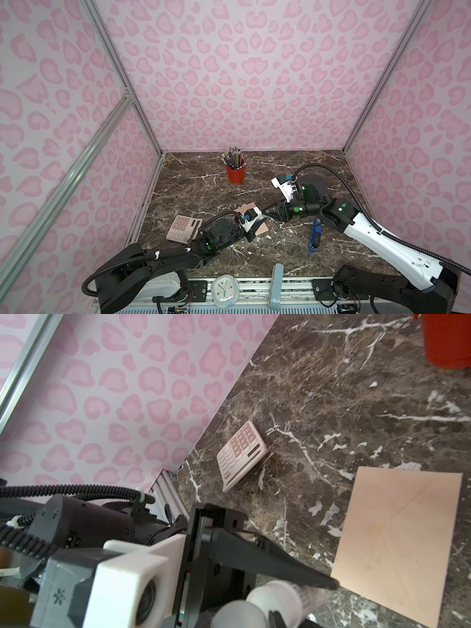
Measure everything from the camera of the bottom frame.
1. Report the longest visible dimension of the flat peach-pink paper envelope at x=398, y=545.
[A] 9 cm [B] 16 cm
[B] 16 cm
